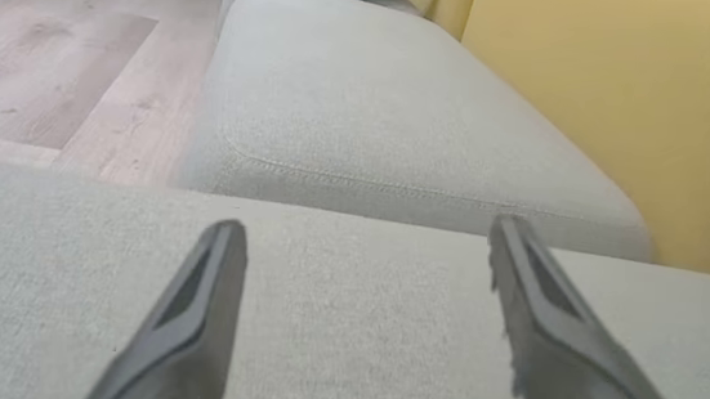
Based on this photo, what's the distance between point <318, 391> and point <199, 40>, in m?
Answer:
2.096 m.
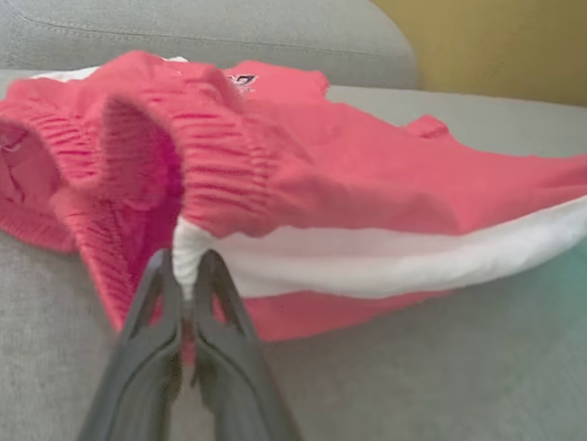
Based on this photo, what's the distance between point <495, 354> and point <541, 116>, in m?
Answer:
0.353 m.
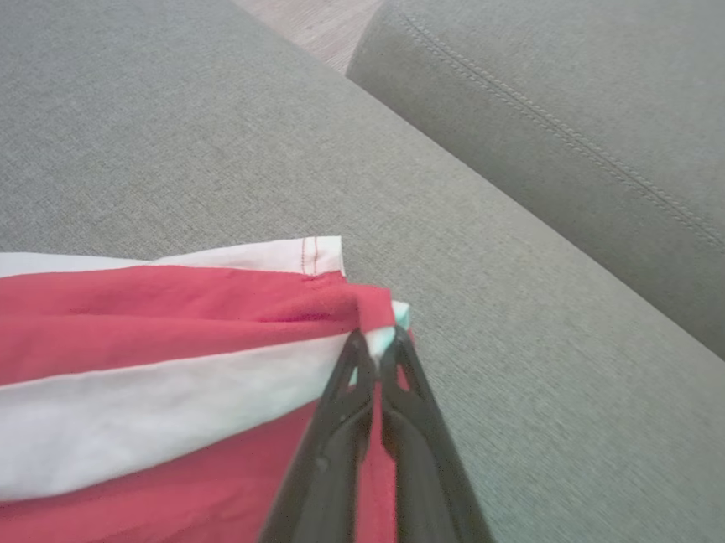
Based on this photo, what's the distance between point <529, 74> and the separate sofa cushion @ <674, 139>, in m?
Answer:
0.128 m.
